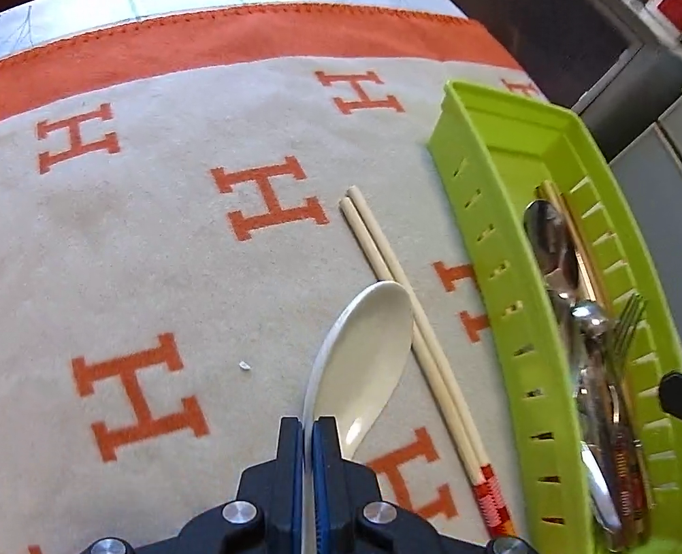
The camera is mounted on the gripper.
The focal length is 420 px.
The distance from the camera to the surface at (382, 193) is 23.9cm.
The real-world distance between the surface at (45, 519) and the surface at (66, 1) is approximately 41.2cm.
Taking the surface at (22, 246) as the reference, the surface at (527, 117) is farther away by 9.6cm.
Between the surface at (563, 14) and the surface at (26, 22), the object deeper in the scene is the surface at (563, 14).
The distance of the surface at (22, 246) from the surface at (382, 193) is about 20.0cm.
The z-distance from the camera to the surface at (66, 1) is 26.2cm.
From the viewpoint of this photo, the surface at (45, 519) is 12.4cm away.
